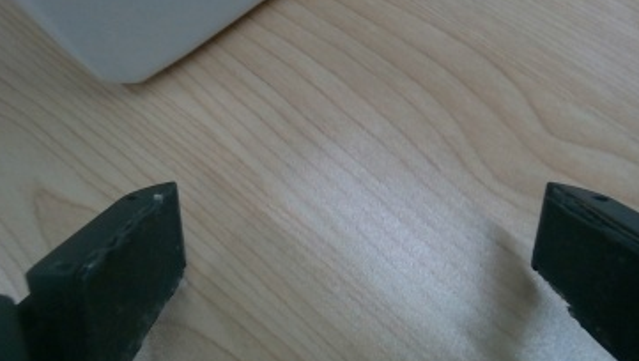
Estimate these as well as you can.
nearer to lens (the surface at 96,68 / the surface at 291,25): surface at 96,68
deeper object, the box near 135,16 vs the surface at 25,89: surface at 25,89
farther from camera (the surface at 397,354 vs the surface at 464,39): surface at 464,39
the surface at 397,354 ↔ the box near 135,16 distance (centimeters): 11.8
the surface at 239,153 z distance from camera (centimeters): 12.2
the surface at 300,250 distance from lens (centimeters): 10.9
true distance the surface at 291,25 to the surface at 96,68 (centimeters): 6.7
